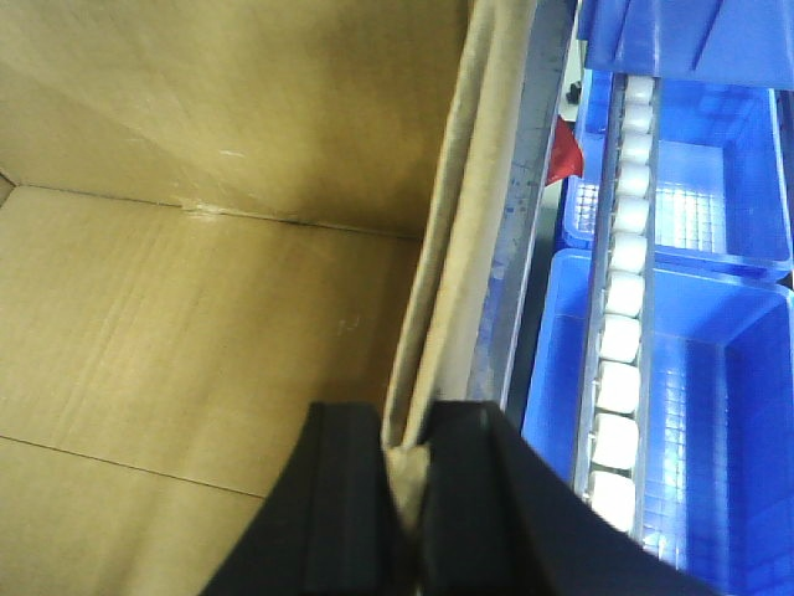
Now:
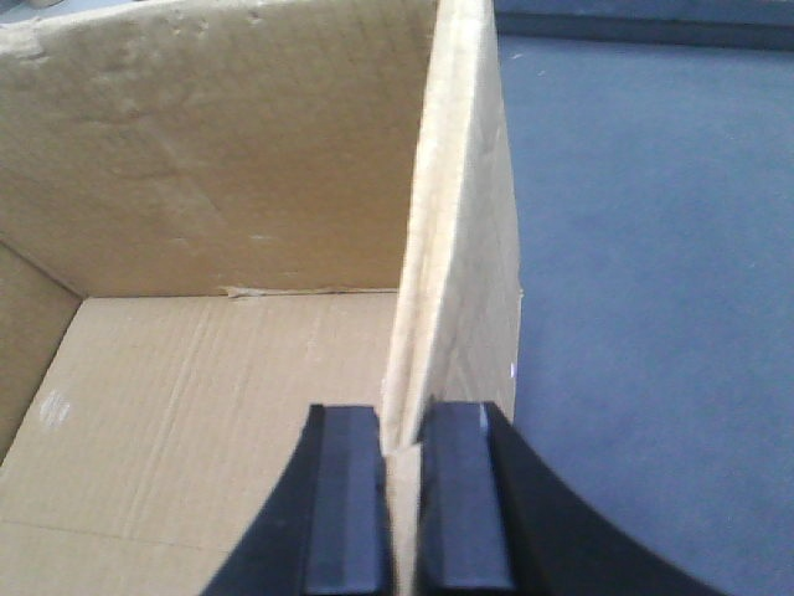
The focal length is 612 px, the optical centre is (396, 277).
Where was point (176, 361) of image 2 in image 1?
[123, 275]
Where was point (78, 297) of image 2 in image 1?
[10, 183]
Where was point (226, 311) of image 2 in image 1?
[178, 224]
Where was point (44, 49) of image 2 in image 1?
out of view
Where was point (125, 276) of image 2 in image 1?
[69, 173]
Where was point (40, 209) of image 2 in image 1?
out of view
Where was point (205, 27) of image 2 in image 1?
out of view
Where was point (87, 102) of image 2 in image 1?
out of view
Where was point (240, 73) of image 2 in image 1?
out of view
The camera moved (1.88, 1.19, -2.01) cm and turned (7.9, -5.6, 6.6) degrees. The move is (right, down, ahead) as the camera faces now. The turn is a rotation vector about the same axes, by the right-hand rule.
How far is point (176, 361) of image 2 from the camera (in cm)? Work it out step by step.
Same point in image 1: (123, 275)
Lens distortion: small
With the camera's turn undone = (123, 275) rotated by (-7.9, 5.6, -6.6) degrees = (195, 386)
Shift in y = 386 - 361 = 25 px
Pixels from centre = 386 - 277 = 109 px
Depth = (focal length * move down - pixels from centre * move ahead) / shift = (612 * 1.19 - 109 * (-2.01)) / 25 = (728.28 - (-219.09)) / 25 = 947.37 / 25 = 37.9 cm
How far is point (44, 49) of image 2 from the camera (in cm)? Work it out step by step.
Same point in image 1: out of view, so can't triangulate
Depth ~ 24.9 cm
